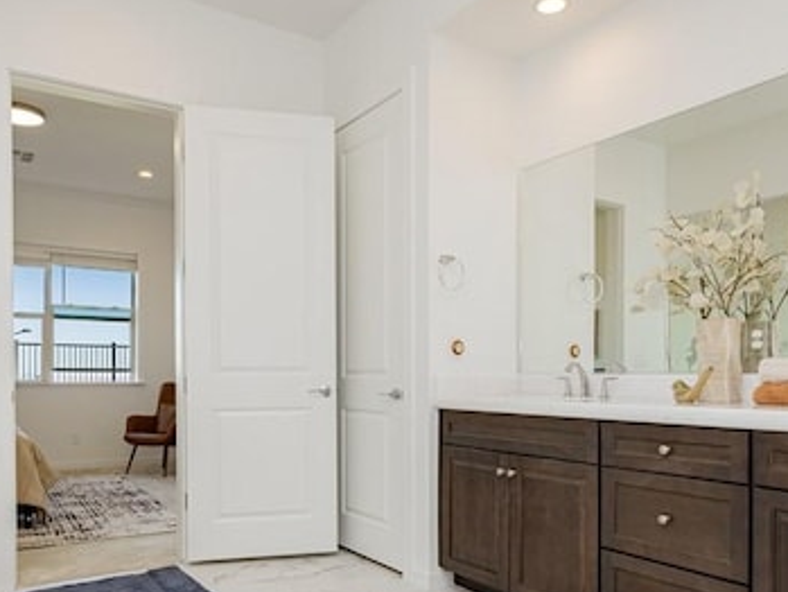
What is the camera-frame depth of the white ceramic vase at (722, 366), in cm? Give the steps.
Edges: (719, 317), (719, 405)
True span across the view: about 30.5 cm
Span in pixels = 405 - 317 = 88 px
Focal length: about 690 px
Distance from the camera = focal length * true span / span in pixels = 690 * 30.5 / 88 = 239.1 cm
